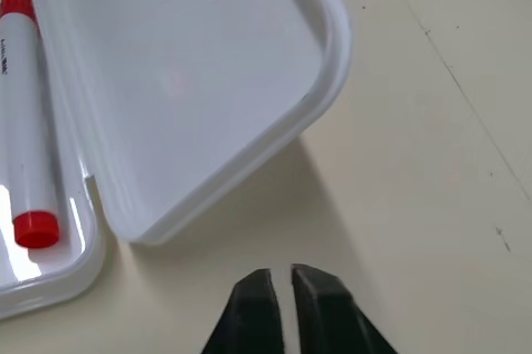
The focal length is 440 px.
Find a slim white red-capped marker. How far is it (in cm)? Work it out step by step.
Position in the image: (34, 195)
Endpoints: (4, 110), (41, 106)
Size in the image = √((41 − 4)² + (110 − 106)²) = 37 px
Real size ≈ 1.3 cm
Depth = focal length × real size / size in the image = 440 × 1.3 / 37 = 15.5 cm
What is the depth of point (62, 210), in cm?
14.8
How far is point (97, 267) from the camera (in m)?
0.14
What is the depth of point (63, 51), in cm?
17.5
